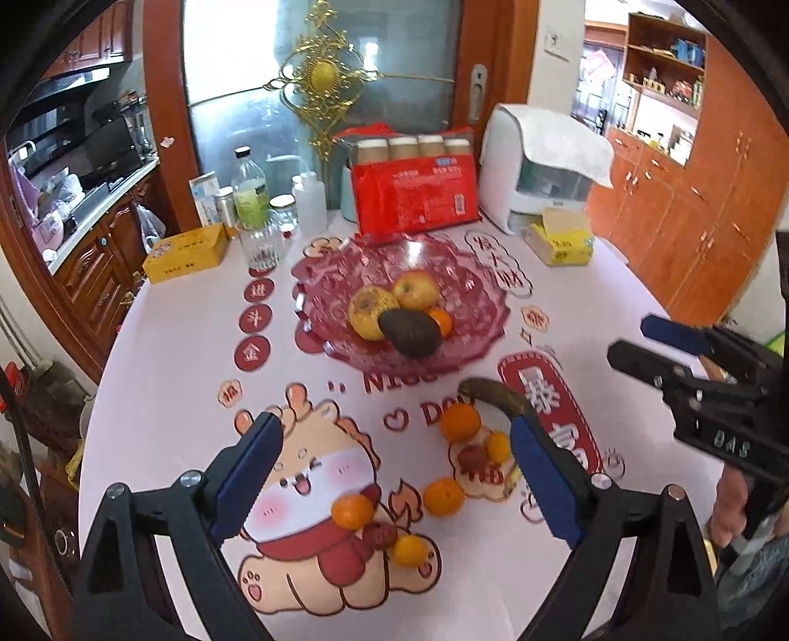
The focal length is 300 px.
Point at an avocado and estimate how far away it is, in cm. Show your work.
Position in the image: (414, 335)
Endpoints: (392, 309), (432, 354)
Size in the image = √((432 - 392)² + (354 - 309)²) = 60 px
Real size ≈ 7.0 cm
Depth = focal length × real size / size in the image = 300 × 7.0 / 60 = 35.0 cm
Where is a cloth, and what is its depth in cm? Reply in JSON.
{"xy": [557, 141], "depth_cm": 44.4}
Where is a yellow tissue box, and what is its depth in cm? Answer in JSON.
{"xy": [196, 250], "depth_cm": 48.5}
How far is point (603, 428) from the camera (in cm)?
33.0
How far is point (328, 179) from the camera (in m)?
0.641
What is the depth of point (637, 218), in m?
1.425
